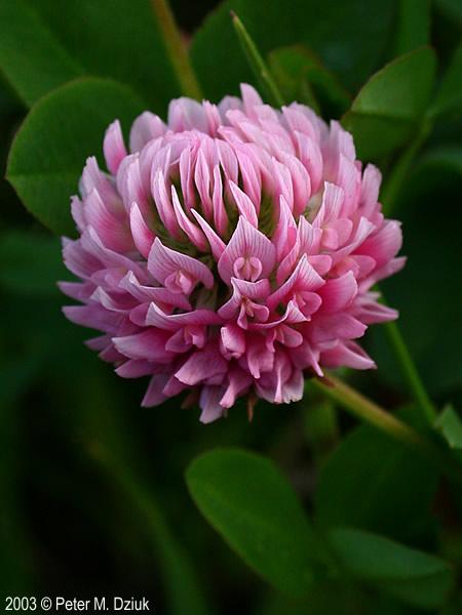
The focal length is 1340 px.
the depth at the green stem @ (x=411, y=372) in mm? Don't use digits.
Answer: One hundred four millimetres.
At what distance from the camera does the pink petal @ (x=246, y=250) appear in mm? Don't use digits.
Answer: Ninety millimetres.
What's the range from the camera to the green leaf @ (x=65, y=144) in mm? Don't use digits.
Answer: One hundred four millimetres.
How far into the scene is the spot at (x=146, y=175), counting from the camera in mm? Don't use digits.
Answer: Ninety-three millimetres.
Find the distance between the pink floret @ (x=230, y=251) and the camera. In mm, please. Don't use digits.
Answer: Eighty-nine millimetres.
